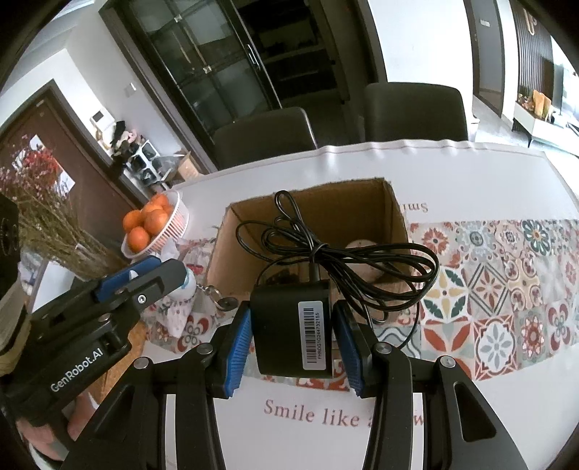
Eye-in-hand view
[INFO] pixel column 317, row 298 / the power adapter at pixel column 291, row 329 distance: 2.0 centimetres.
[INFO] true distance pixel column 371, row 224 to pixel column 287, row 382: 27.7 centimetres.
[INFO] closer: pixel column 354, row 193 or pixel column 216, row 124: Pixel column 354, row 193.
[INFO] the power adapter at pixel column 291, row 329 distance from viewpoint: 10.4 centimetres.
[INFO] lens-to-pixel column 287, row 382 distance: 30.0 centimetres.
[INFO] viewer distance to pixel column 163, row 313: 38.3 centimetres.
[INFO] lens-to-pixel column 330, row 302 distance: 10.8 centimetres.
[INFO] pixel column 163, row 313 → pixel column 354, row 193 length: 41.1 centimetres.
